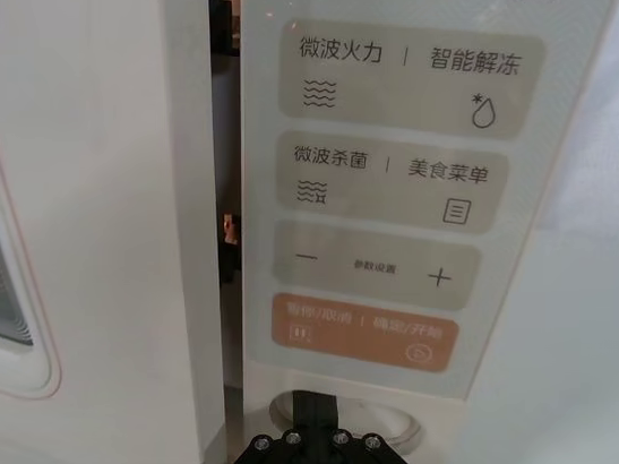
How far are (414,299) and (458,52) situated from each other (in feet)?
0.224

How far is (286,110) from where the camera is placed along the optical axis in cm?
11.2

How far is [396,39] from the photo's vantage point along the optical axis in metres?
0.100

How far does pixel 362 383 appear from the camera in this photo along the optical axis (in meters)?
0.154

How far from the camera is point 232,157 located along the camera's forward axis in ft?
0.405

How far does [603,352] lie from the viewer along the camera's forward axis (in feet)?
0.902

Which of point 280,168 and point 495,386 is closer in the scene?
point 280,168

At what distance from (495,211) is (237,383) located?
0.112 metres

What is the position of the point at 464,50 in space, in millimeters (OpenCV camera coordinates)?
(34, -40, 99)

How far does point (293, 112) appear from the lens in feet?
0.367

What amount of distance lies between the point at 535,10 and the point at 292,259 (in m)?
0.085

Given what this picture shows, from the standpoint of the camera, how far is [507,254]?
0.122m

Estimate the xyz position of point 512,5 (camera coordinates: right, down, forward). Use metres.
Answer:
(0.042, -0.047, 0.094)

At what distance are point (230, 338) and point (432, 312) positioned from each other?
2.79 inches

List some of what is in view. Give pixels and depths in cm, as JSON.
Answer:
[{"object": "cream oval button", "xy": [400, 429], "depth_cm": 16.4}, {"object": "orange key", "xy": [360, 332], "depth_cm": 14.3}, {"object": "control panel", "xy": [384, 170], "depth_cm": 11.5}]

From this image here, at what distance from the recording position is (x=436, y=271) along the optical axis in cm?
12.7

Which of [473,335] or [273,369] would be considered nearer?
[473,335]

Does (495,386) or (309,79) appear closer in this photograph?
(309,79)
